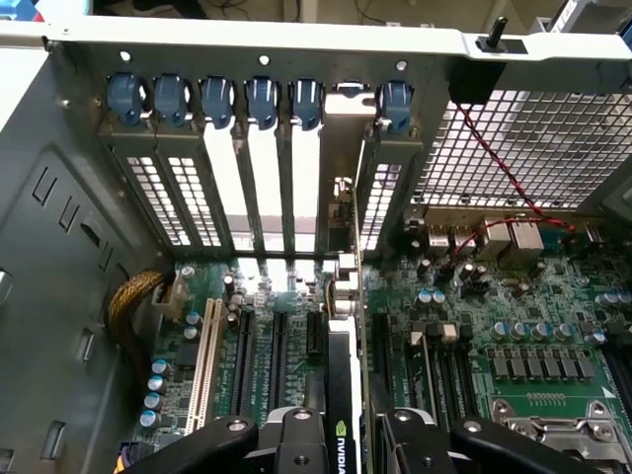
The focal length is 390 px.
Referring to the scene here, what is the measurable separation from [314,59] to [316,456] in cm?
14.1

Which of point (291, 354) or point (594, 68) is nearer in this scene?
point (594, 68)

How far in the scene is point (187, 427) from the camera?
7.84 inches

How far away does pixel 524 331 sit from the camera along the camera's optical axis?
0.24m

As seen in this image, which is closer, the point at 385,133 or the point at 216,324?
the point at 385,133

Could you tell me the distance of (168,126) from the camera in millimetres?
178

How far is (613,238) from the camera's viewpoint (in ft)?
0.90

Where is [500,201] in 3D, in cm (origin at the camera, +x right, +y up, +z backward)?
(11.9, 2.6, -25.0)

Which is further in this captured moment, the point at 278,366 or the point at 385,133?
the point at 278,366

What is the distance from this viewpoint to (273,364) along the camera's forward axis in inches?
9.03

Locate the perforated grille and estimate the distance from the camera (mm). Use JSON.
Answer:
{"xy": [533, 138], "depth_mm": 204}

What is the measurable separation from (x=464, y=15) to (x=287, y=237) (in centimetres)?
164.4

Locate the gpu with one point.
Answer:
[344, 375]

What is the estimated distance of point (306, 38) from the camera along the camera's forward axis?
14.8cm

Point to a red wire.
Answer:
[503, 167]

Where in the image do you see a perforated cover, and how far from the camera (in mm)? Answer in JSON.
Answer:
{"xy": [379, 197], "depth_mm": 213}

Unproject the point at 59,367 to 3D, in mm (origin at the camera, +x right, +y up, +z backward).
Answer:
(-104, -52, -157)

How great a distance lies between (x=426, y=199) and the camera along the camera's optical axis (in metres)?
0.25

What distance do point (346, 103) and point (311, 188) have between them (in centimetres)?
5.2

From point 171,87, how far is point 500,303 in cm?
23.2

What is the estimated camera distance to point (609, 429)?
213mm
